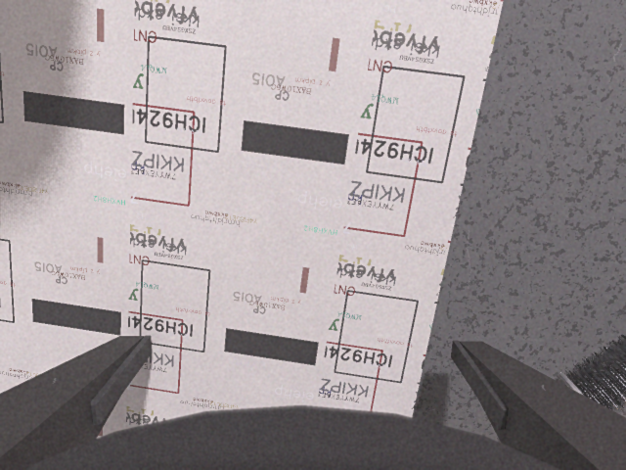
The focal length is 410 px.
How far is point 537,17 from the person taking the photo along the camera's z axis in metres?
0.113

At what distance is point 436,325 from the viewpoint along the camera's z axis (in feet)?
0.447

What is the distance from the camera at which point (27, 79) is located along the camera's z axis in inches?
4.26

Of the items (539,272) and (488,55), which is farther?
(539,272)

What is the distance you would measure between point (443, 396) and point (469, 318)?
3.0 centimetres

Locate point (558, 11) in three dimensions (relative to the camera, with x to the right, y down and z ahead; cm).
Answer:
(6.8, -6.2, 11.2)

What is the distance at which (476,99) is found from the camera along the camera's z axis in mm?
101

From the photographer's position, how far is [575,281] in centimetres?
13.0

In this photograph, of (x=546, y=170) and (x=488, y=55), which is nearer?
(x=488, y=55)

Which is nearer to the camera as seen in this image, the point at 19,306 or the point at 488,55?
the point at 488,55

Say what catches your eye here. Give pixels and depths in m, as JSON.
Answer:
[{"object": "book", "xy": [234, 193], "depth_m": 0.111}]

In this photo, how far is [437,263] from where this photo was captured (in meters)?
0.112

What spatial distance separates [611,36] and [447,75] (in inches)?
2.10

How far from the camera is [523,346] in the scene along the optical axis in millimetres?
136

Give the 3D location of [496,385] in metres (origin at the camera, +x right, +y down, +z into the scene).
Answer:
(0.044, 0.036, 0.099)

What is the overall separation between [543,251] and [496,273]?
0.62 inches

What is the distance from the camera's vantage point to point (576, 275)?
129 mm
